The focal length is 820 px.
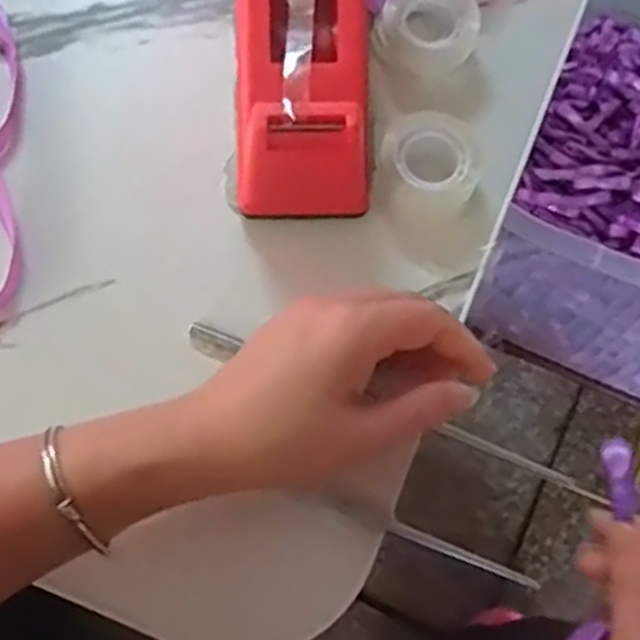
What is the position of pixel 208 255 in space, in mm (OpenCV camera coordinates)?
(-53, -29, 388)

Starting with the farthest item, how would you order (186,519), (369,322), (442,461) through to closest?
(442,461), (186,519), (369,322)

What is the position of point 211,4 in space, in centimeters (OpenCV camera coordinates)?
(-5.7, -16.4, 44.3)

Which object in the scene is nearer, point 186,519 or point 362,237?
point 186,519

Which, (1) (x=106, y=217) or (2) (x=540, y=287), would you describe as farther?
(2) (x=540, y=287)

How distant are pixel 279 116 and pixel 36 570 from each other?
20.0 centimetres

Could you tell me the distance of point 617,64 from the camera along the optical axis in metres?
0.88

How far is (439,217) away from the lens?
1.288ft

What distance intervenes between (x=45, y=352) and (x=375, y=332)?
16.2 cm

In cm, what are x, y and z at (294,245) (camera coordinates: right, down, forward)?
(-1.2, -3.5, 39.5)

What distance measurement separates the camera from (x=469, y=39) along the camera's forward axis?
0.42 m

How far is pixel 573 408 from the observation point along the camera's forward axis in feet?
3.77

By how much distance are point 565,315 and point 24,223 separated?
0.54 meters

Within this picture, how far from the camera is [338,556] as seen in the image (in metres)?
0.34

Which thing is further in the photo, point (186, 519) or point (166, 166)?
point (166, 166)

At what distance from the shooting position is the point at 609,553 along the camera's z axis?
33.3cm

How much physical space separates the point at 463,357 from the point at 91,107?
0.748ft

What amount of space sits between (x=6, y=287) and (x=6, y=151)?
2.93 inches

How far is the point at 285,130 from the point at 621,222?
0.54 m

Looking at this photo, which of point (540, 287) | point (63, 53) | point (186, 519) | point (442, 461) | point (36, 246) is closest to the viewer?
point (186, 519)

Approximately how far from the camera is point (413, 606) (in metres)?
1.01

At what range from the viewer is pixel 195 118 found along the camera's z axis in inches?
16.34

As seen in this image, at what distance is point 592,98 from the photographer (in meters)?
0.86
